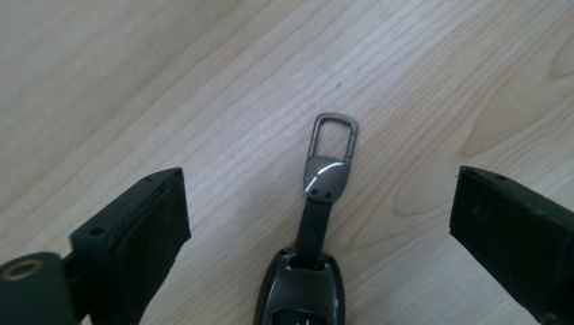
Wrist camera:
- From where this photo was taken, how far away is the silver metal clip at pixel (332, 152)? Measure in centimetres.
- Depth: 14.6 centimetres.
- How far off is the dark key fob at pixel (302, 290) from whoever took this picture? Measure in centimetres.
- It's about 13.1 centimetres away.
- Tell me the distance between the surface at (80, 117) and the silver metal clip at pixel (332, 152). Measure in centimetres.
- approx 13.4 centimetres
